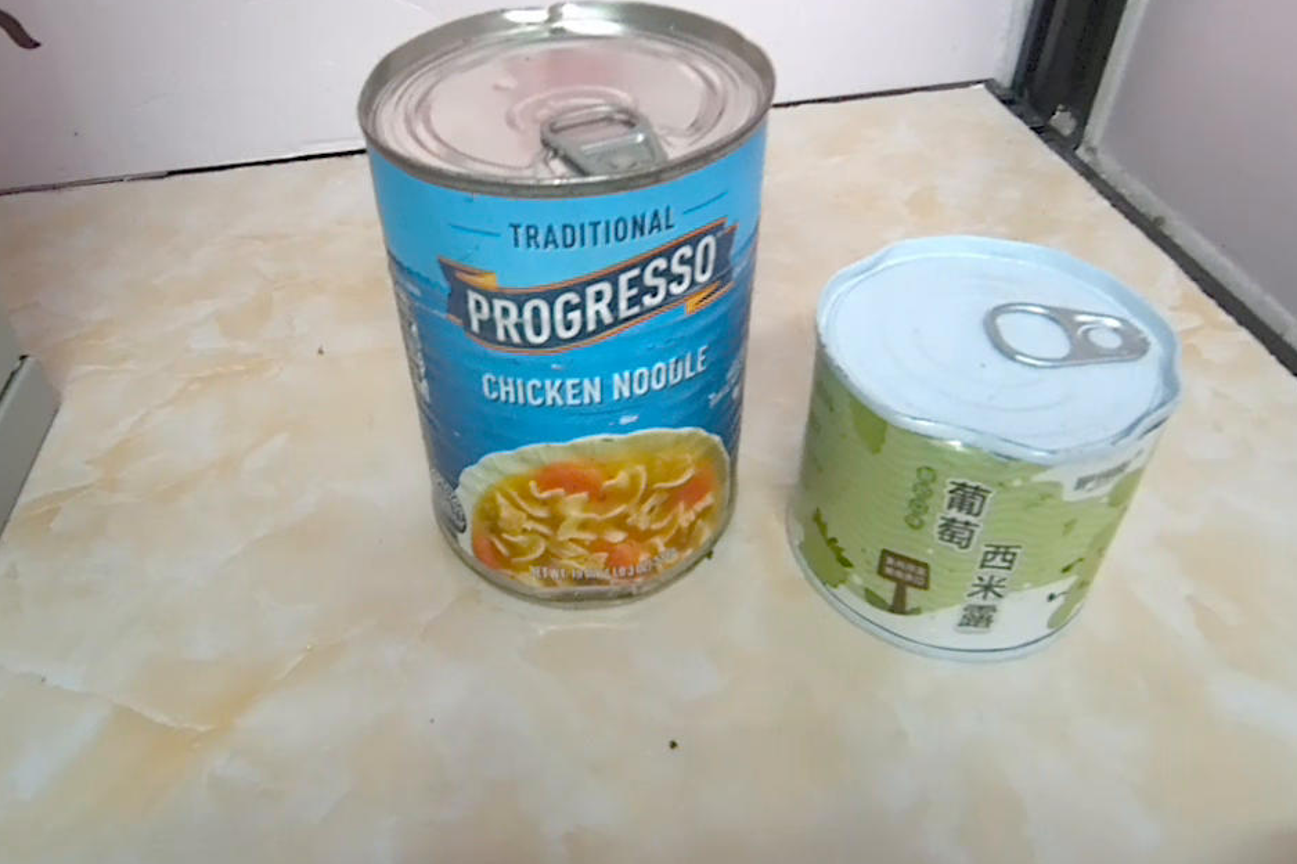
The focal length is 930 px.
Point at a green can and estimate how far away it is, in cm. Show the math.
Pixel: (994, 363)
Edges: (870, 628), (1046, 248)
Size in pixels = √((1046 - 870)² + (628 - 248)²) = 419 px
Actual size ≈ 9.6 cm
Distance from the camera = focal length · actual size / size in pixels = 930 · 9.6 / 419 = 21.3 cm
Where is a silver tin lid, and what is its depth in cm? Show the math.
Pixel: (579, 97)
Edges: (361, 97), (771, 97)
Size in pixels = 771 - 361 = 410 px
Actual size ≈ 8.3 cm
Distance from the camera = focal length · actual size / size in pixels = 930 · 8.3 / 410 = 18.8 cm
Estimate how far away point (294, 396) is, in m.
0.30
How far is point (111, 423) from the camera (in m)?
0.30
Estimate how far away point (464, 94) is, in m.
0.20
